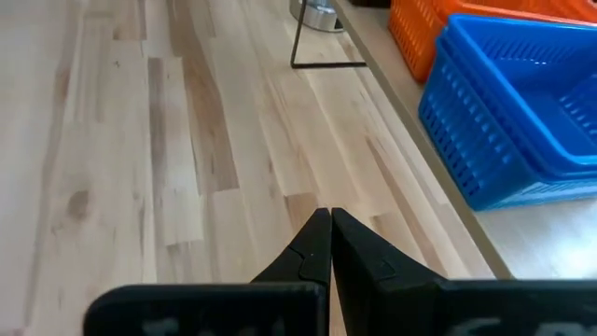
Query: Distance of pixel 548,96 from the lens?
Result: The distance from the camera to pixel 548,96 is 0.269 meters.
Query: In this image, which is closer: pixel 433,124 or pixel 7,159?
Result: From the camera's viewpoint, the closer of pixel 433,124 and pixel 7,159 is pixel 433,124.
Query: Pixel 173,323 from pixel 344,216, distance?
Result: The direct distance between pixel 173,323 and pixel 344,216 works out to 0.067 meters.
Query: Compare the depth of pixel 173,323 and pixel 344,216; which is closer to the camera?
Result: Looking at pixel 173,323 and pixel 344,216, the camera sits closer to pixel 173,323.
